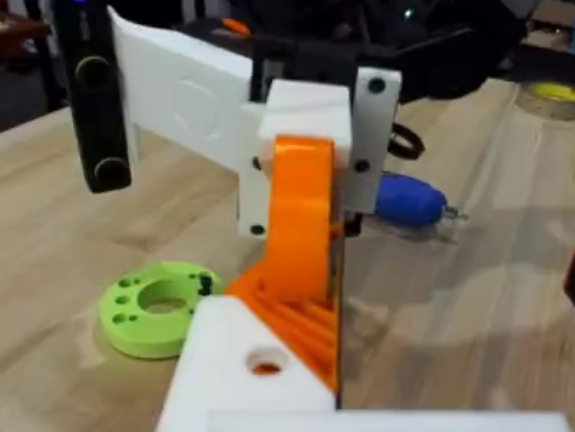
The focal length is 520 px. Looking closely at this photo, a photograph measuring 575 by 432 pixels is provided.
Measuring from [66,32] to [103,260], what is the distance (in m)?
0.258

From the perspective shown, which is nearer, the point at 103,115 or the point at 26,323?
the point at 103,115

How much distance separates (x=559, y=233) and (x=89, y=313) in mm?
436

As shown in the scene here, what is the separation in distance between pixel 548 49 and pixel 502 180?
1.709m

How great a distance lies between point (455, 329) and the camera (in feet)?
1.276

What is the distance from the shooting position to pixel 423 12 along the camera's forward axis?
0.271 m

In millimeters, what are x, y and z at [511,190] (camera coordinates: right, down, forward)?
(255, -29, 575)

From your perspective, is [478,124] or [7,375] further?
[478,124]

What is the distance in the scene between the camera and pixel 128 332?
359 mm

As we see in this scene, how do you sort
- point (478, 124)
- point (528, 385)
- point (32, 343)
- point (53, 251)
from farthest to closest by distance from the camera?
point (478, 124) → point (53, 251) → point (32, 343) → point (528, 385)

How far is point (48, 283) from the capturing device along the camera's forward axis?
0.430 meters

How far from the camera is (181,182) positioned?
57.1 centimetres

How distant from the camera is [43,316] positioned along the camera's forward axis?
39.9cm

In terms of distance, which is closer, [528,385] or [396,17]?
[396,17]

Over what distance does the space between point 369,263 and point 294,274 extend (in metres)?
0.327

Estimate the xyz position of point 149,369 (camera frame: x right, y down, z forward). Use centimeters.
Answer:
(-9.1, 10.3, 35.7)

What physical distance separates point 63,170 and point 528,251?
48.9 centimetres

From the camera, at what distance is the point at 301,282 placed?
0.453ft

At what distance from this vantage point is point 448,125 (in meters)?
0.728

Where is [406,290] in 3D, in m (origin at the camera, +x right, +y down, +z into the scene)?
(0.100, 0.062, 0.427)

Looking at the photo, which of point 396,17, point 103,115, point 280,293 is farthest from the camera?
point 396,17

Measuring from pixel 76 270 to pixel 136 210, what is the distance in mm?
97

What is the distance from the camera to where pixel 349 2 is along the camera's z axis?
274 millimetres
